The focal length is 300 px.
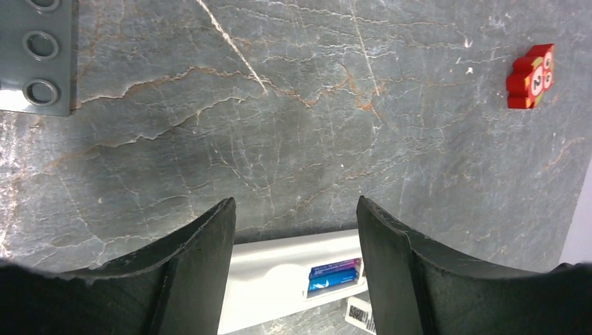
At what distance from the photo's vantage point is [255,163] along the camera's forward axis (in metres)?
0.171

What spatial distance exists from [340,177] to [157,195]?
117 millimetres

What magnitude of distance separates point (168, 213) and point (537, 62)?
1.226 ft

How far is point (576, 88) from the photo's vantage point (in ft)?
1.445

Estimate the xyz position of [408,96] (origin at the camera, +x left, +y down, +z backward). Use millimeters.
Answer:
(-84, -55, -233)

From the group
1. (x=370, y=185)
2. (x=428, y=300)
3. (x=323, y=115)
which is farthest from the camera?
(x=370, y=185)

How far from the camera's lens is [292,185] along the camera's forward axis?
0.189 m

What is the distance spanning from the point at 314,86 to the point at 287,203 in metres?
0.074

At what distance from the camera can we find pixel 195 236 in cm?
9.5

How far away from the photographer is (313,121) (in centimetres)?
18.8

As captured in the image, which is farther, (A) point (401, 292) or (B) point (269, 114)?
(B) point (269, 114)

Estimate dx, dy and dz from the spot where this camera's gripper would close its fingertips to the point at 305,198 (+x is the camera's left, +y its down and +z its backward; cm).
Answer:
(-0.5, 0.1, -4.8)

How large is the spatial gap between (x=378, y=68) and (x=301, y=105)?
68 millimetres

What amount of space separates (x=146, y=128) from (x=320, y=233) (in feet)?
0.424

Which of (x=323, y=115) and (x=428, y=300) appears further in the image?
(x=323, y=115)

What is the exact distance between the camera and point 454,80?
0.262 m

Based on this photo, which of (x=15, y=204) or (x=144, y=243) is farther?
(x=144, y=243)

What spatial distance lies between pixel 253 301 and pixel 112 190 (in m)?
0.091

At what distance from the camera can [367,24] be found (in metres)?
0.195

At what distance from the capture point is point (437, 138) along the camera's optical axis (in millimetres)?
266

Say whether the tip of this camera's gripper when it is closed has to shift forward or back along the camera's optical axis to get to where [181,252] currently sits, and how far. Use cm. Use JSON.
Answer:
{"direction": "back", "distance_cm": 6.6}

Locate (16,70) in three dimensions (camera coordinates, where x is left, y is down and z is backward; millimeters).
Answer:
(97, -33, -102)

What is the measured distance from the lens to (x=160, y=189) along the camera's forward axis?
146 millimetres

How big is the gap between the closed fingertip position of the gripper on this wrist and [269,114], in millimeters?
55

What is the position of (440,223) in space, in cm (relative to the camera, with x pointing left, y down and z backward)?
(-14.2, 5.7, -30.2)

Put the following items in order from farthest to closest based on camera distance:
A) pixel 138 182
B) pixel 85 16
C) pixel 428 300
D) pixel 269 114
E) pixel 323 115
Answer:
pixel 323 115 > pixel 269 114 > pixel 138 182 > pixel 85 16 > pixel 428 300

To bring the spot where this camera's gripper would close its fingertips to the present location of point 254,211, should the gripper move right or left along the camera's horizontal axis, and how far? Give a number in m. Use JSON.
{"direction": "left", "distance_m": 0.025}
